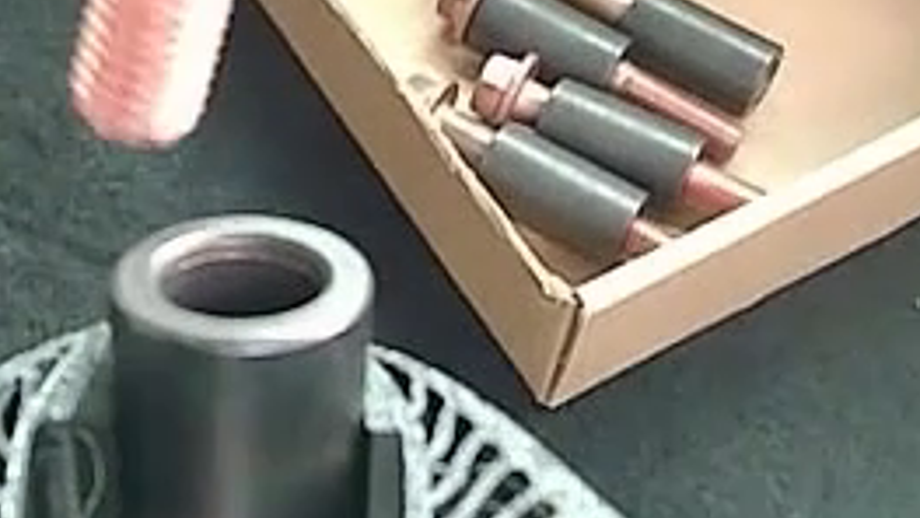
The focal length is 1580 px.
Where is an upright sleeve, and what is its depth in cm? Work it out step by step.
Location: (239, 509)
Endpoints: (111, 469), (369, 488)
Size in pixels = √((369 - 111)² + (488 - 469)²) = 259 px
Real size ≈ 2.0 cm
Distance from the camera = focal length × real size / size in pixels = 1580 × 2.0 / 259 = 12.2 cm
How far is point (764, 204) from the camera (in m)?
0.324
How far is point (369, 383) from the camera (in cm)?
12.7
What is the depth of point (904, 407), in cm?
34.3
